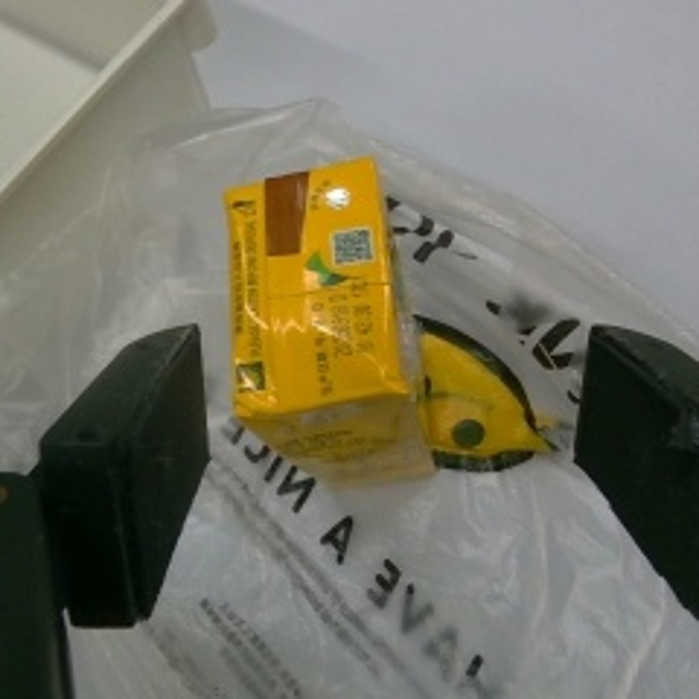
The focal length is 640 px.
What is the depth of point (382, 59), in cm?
31.1
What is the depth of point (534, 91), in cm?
28.9
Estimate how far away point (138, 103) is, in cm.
24.3
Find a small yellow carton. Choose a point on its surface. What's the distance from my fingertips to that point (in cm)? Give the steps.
Where the fingertips would meet: pixel (407, 385), depth ≈ 11.2 cm
Small yellow carton: pixel (324, 345), depth ≈ 14.2 cm
Forward = object depth - fingertip depth = 14.2 - 11.2 = 3.0 cm
Right of the fingertips ≈ -1.6 cm
Down from the fingertips ≈ -0.7 cm
Distance = sqrt(forward^2 + right^2 + down^2) = sqrt(3.0^2 + (-1.6)^2 + (-0.7)^2) = 3.5 cm
